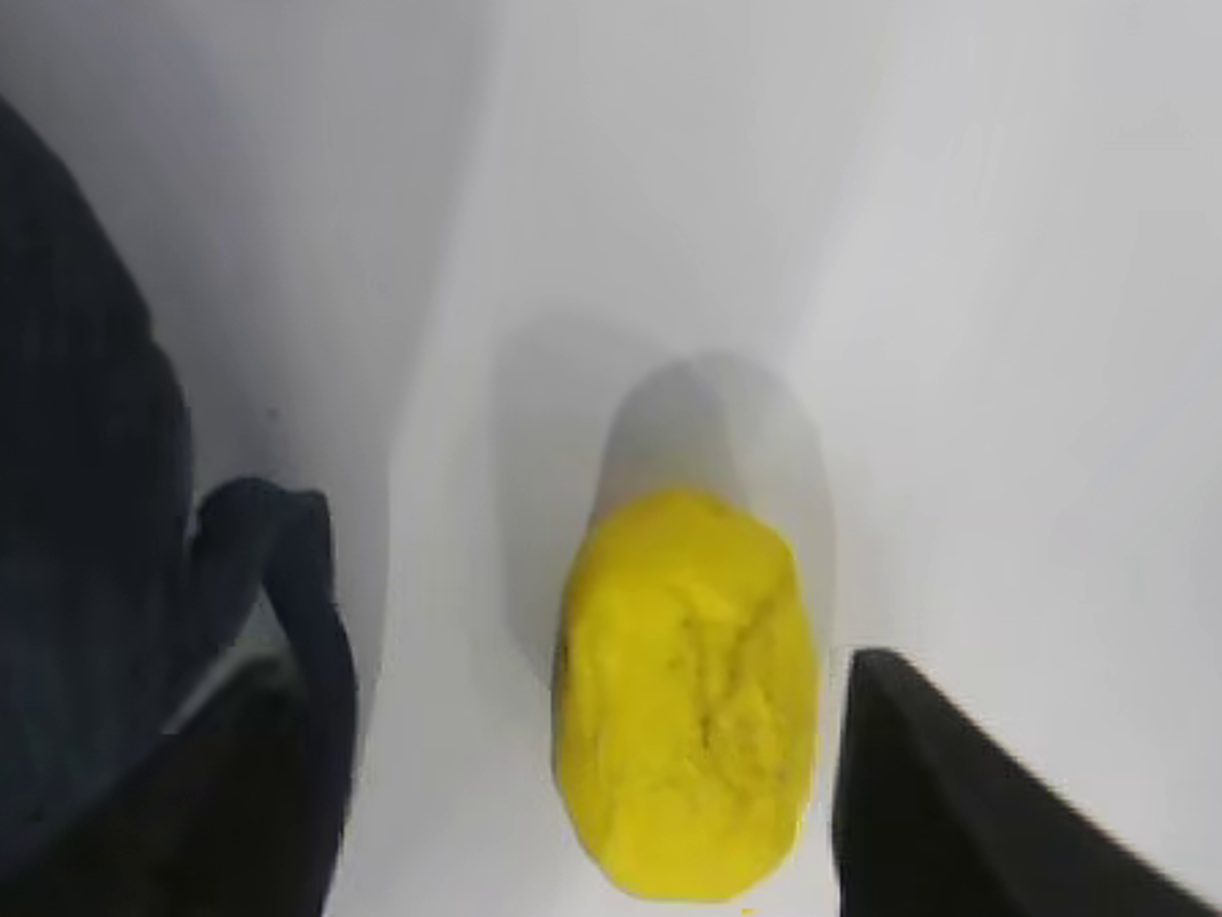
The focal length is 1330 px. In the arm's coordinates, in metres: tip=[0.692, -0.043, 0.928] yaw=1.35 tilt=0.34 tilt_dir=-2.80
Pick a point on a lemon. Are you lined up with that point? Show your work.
Lemon: at (691, 686)
Going straight down, the gripper lands at: (670, 521)
Offset right in the image ≈ 0.005 m
Offset up in the image ≈ -0.026 m
Image right, in the arm's axes = (cos(yaw), sin(yaw)) = (cos(1.35), sin(1.35)) = (0.219, 0.976)
Image up, in the arm's axes = (-sin(yaw), cos(yaw)) = (-0.976, 0.219)
Move = offset right · image right + offset up · image up = 0.005 · (0.219, 0.976) + (-0.026) · (-0.976, 0.219) = (0.026, -0.001) m
New position = tip + move = (0.692, -0.043) + (0.026, -0.001) = (0.718, -0.044) m
Distance to move = √(0.026² + (-0.001)²) = 0.026 m
Lined up (within 0.02 m)? 0.026 ≥ 0.02, so no
